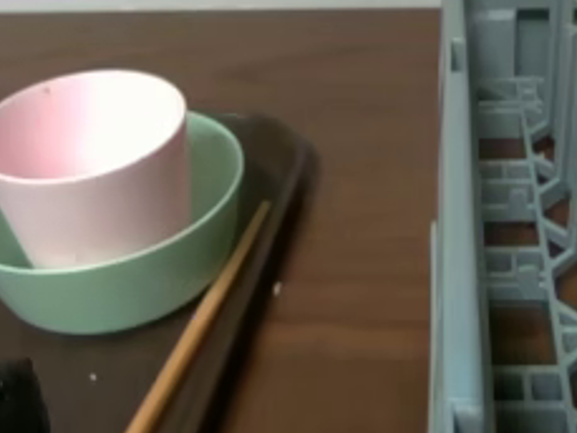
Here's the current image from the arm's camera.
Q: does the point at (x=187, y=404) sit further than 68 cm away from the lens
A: Nope
